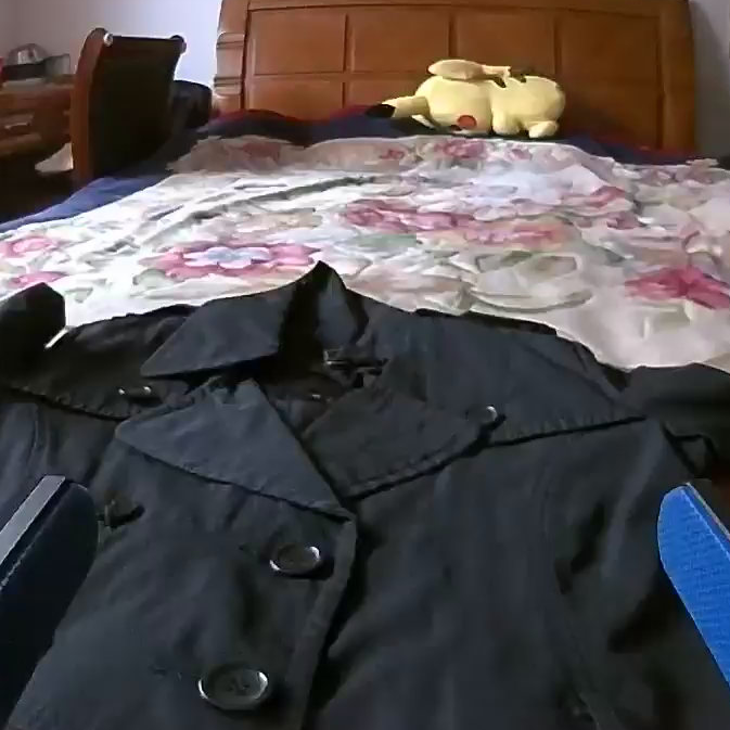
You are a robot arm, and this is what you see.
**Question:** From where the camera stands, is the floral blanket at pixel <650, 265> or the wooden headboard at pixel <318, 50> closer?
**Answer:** floral blanket

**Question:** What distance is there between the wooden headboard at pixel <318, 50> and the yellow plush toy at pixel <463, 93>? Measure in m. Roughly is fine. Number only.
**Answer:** 0.5

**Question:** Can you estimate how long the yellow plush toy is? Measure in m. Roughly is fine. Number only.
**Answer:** 0.4

